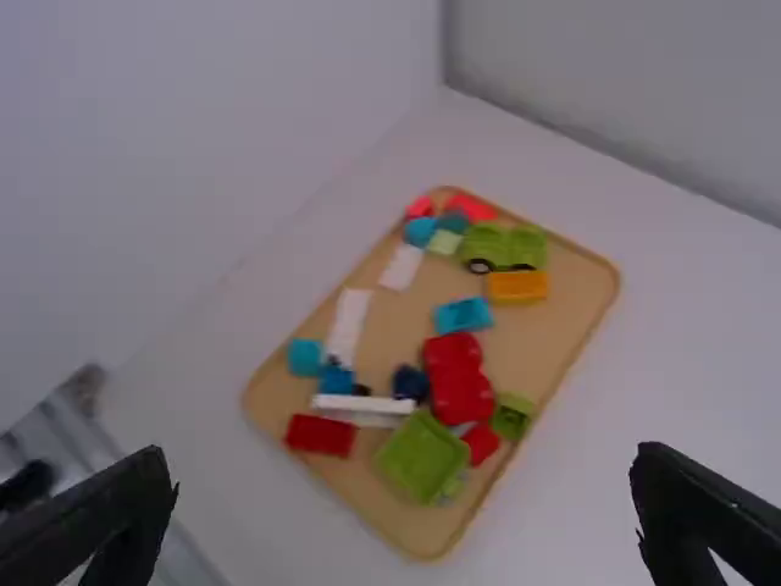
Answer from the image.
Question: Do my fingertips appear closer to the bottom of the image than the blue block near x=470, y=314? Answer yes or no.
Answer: Yes.

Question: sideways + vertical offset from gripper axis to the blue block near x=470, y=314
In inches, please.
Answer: Right: 2.9 in; down: 6.7 in.

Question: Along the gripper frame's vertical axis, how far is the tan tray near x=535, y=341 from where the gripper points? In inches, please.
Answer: Down: 7.7 in.

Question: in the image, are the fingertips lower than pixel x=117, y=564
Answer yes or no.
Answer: No.

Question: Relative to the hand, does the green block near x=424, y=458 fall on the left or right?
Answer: Right.

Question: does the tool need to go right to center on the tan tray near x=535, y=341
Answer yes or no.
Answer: Yes.

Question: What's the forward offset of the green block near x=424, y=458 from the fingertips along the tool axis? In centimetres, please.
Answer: ~25.5 cm.

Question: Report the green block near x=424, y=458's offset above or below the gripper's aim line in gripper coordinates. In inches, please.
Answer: Down: 9.8 in.

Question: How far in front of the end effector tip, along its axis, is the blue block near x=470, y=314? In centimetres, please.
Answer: ~38.4 cm.

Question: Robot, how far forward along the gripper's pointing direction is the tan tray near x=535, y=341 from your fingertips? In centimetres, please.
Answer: ~37.0 cm.

